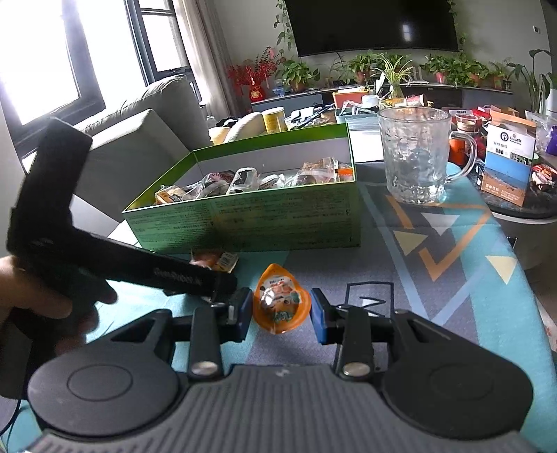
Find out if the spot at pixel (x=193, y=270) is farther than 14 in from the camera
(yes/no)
No.
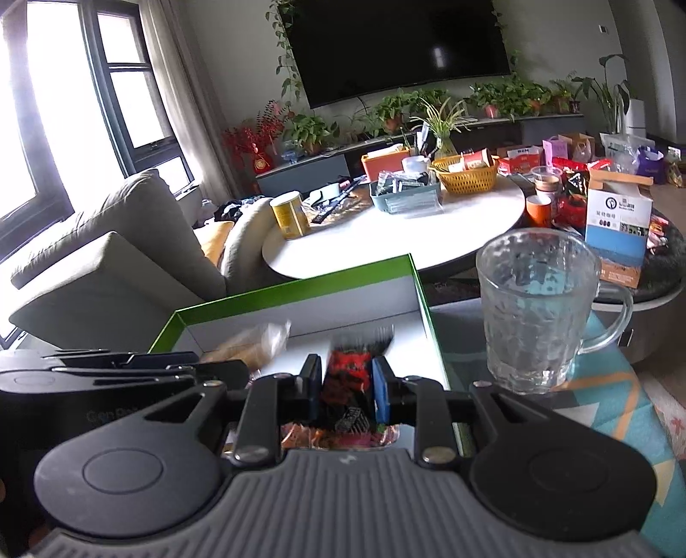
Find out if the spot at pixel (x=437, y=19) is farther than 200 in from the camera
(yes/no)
No.
